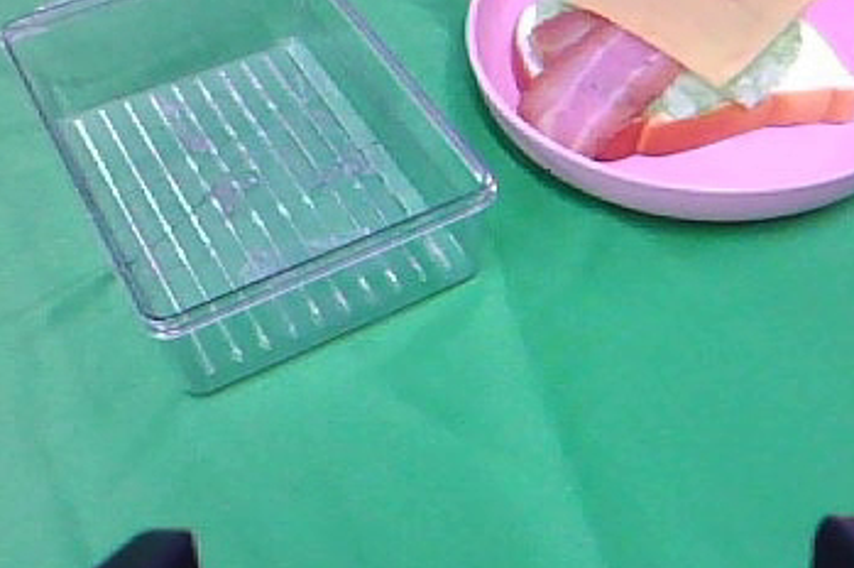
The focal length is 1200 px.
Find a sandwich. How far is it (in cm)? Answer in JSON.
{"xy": [676, 45], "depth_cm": 50.8}
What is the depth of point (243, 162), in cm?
51.4
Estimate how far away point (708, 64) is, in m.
0.503
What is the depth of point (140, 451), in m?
0.421
